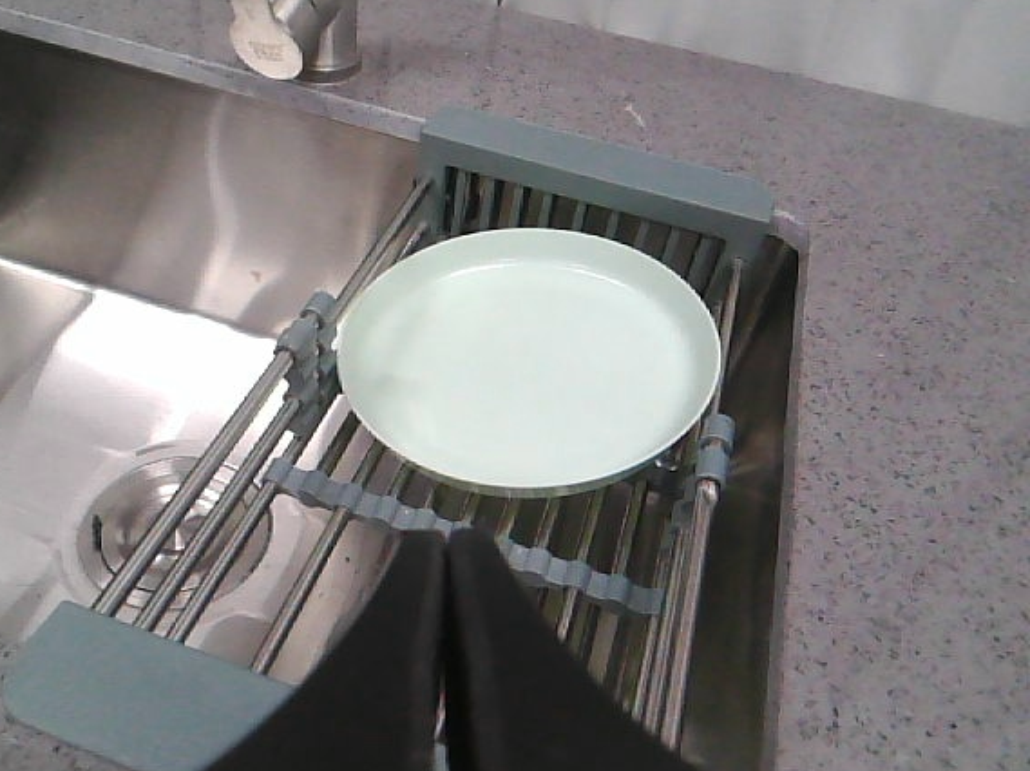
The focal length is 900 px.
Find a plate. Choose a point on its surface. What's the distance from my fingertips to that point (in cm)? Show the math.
Where the fingertips would meet: pixel (449, 595), depth ≈ 12.0 cm
Plate: pixel (529, 362), depth ≈ 43.2 cm
Forward = object depth - fingertip depth = 43.2 - 12.0 = 31.2 cm
Right of the fingertips ≈ 3.9 cm
Down from the fingertips ≈ -3.4 cm
Total distance = √(forward² + right² + down²) = √(31.2² + 3.9² + (-3.4)²) = 31.6 cm
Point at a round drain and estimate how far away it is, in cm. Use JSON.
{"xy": [127, 507], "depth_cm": 51.2}
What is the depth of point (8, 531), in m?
0.495
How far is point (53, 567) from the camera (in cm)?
48.1
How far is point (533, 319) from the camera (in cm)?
45.4
